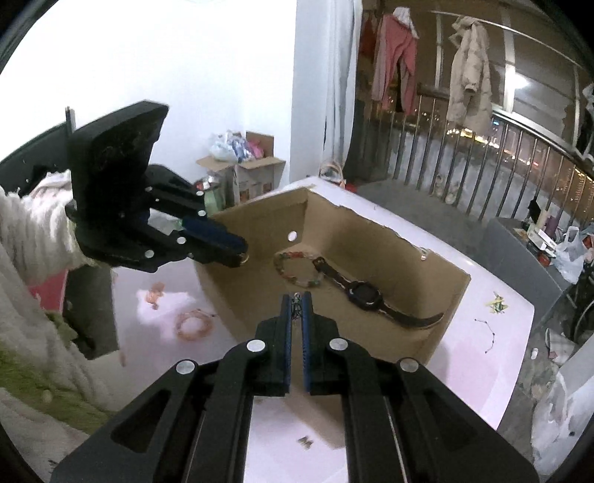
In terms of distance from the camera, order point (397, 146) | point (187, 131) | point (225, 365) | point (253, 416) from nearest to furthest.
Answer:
point (225, 365)
point (253, 416)
point (187, 131)
point (397, 146)

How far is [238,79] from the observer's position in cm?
128.5

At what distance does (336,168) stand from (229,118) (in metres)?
0.857

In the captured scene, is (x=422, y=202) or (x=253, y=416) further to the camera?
(x=422, y=202)

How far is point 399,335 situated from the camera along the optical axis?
27.7 cm

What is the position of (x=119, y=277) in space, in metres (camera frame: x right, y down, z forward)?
(-0.341, 0.060, 0.345)

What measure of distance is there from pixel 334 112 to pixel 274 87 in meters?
0.407

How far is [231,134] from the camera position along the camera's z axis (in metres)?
1.341

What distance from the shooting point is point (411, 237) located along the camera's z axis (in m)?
0.483

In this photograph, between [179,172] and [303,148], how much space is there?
2.884ft

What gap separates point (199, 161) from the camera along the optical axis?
1.399m

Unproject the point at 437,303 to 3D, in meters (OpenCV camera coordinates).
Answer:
(0.198, 0.079, 0.264)

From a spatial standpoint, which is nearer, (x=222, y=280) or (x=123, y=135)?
(x=123, y=135)

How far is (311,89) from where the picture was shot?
1.130 metres

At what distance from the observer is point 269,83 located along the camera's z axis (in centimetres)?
116.0

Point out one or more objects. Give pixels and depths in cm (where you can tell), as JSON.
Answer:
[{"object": "black wristwatch", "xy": [366, 295], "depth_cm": 32.7}, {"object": "open cardboard box", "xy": [438, 297], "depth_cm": 26.3}, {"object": "small charm", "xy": [305, 442], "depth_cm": 17.0}, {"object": "metal railing", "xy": [483, 163]}, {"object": "beaded bracelet", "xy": [295, 269]}, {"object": "pink bead bracelet", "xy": [193, 325]}]

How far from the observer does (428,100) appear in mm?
1523

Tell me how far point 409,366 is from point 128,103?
166.9 centimetres
